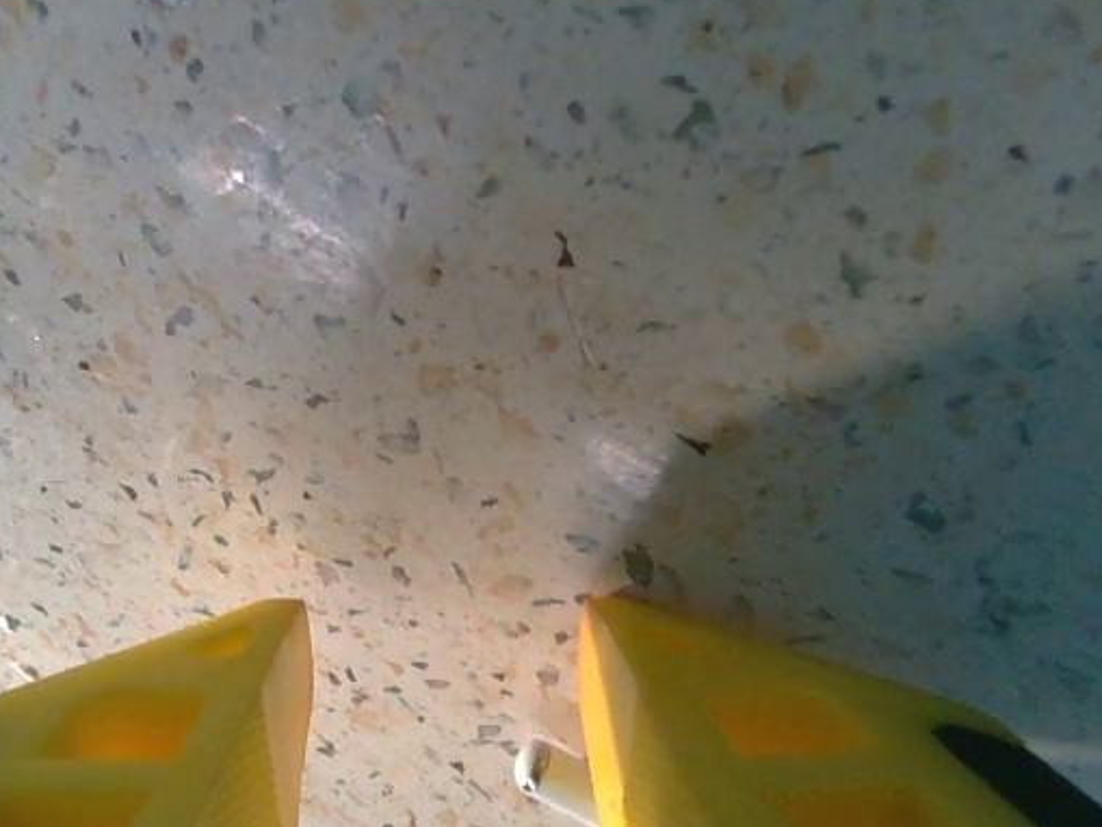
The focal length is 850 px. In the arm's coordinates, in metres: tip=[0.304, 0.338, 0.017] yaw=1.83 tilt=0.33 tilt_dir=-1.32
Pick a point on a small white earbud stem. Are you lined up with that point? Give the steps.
Small white earbud stem: at (555, 784)
Where the gripper would land: (458, 608)
Error right in the picture ≈ 0.013 m
Error up in the picture ≈ -0.026 m
Picture right, in the arm's axes = (cos(yaw), sin(yaw)) = (cos(1.83), sin(1.83)) = (-0.256, 0.967)
Picture up, in the arm's axes = (-sin(yaw), cos(yaw)) = (-0.967, -0.256)
Move = error right * picture right + error up * picture up = 0.013 * (-0.256, 0.967) + (-0.026) * (-0.967, -0.256) = (0.022, 0.019) m
New position = tip + move = (0.304, 0.338) + (0.022, 0.019) = (0.326, 0.357) m
Length of the move = sqrt(0.022^2 + 0.019^2) = 0.029 m
Lined up (within 0.02 m)? 0.029 >= 0.02, so no
